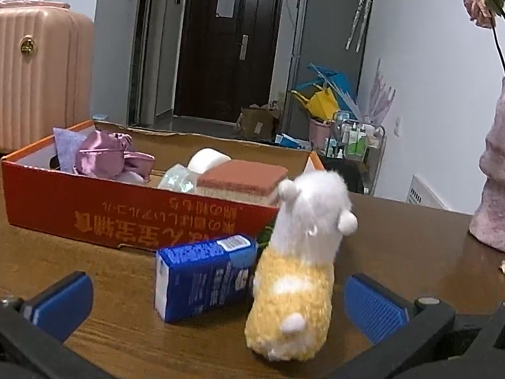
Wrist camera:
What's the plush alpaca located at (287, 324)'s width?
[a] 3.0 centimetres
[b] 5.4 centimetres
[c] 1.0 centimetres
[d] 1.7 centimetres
[b] 5.4 centimetres

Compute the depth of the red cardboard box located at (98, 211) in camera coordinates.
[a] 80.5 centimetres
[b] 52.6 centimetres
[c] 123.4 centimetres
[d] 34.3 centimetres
[d] 34.3 centimetres

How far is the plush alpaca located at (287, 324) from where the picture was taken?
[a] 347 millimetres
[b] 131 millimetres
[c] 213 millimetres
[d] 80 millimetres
[c] 213 millimetres

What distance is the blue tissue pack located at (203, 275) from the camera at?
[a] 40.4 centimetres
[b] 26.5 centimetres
[b] 26.5 centimetres

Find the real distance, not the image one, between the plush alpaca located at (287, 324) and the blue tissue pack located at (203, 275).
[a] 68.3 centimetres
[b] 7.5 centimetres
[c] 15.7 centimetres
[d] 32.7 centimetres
[b] 7.5 centimetres

